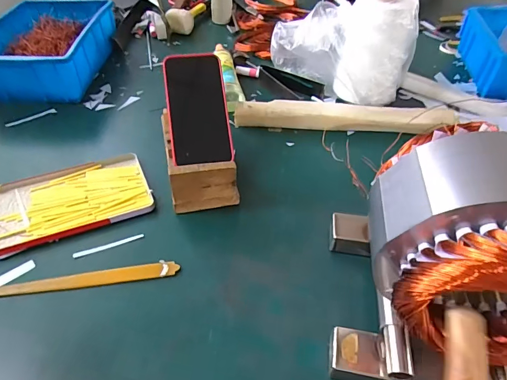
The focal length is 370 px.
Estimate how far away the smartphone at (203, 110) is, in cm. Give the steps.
Edges: (190, 54), (203, 164)
Actual span across the line of sight ≈ 15.0 cm
Span in pixels = √((203 - 190)² + (164 - 54)²) = 111 px
Depth = focal length × actual span / span in pixels = 370 × 15.0 / 111 = 50.0 cm
